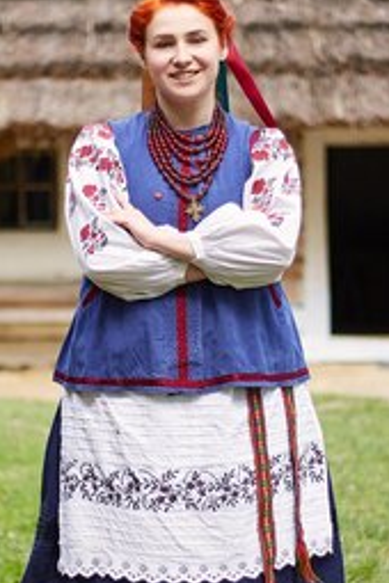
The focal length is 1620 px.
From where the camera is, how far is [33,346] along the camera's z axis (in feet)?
36.6

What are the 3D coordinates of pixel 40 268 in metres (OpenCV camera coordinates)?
(-1.07, -0.16, 11.24)

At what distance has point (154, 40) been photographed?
3.47 metres

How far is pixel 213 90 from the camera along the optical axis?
3.55 m

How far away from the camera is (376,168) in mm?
14908

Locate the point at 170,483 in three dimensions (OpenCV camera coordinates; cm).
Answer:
(-5, 40, 337)

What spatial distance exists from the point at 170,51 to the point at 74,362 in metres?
0.69

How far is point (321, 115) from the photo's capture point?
10.0 meters

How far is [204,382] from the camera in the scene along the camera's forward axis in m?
3.37

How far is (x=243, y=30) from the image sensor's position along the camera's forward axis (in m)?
10.2

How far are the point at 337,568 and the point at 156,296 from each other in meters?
0.73

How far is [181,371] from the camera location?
11.1ft

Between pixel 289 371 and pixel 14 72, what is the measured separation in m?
6.91

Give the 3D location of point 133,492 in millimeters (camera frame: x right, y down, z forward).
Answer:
(-127, 422, 3393)

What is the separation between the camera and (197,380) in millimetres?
3366

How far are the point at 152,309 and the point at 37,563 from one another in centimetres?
64

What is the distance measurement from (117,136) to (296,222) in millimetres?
436

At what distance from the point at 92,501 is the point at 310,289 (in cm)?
780
